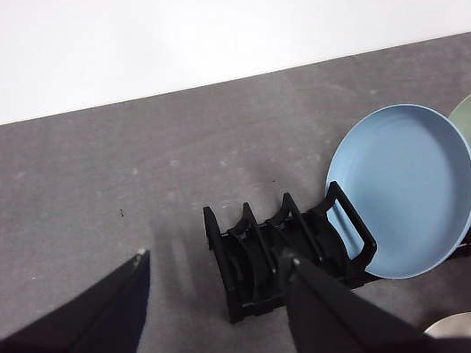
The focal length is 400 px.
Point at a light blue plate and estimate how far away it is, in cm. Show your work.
Position in the image: (403, 165)
Opposite edges: (373, 112), (442, 261)
Size in the image = √((442 − 373)² + (261 − 112)²) = 164 px
Real size ≈ 19.7 cm
Depth = focal length × real size / size in the image = 400 × 19.7 / 164 = 48.0 cm
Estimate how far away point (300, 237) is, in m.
0.539
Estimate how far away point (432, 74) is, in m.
0.797
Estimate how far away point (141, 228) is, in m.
0.588
